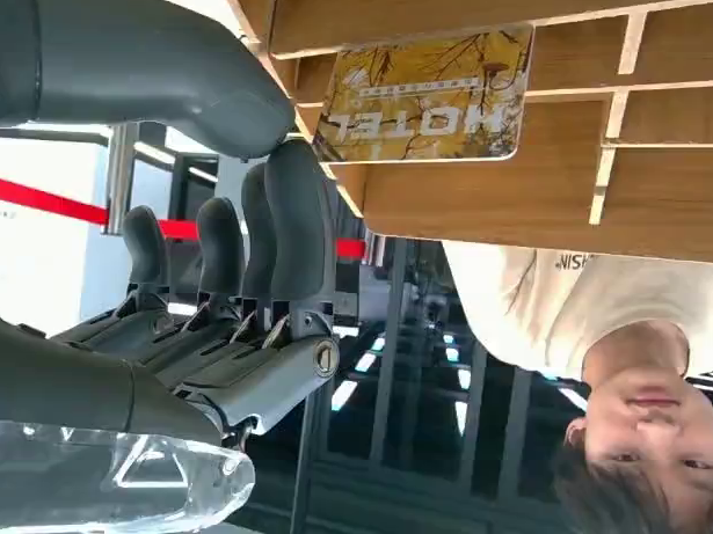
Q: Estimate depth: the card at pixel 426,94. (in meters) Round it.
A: 0.13 meters.
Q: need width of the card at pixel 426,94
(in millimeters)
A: 53 millimeters.
